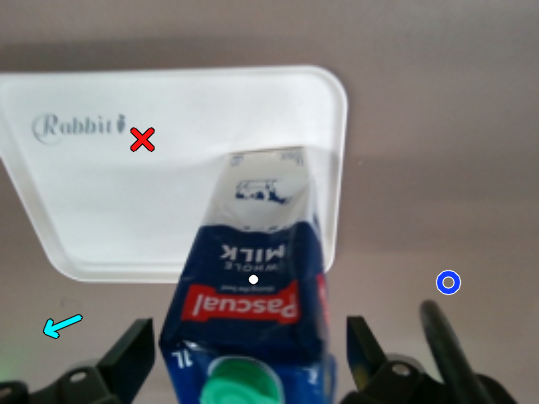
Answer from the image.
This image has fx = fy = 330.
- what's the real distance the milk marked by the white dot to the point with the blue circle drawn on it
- 0.306 m
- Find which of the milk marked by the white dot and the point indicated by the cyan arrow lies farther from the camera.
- the point indicated by the cyan arrow
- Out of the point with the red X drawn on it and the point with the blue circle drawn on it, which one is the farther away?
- the point with the blue circle drawn on it
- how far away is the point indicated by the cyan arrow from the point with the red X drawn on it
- 0.332 m
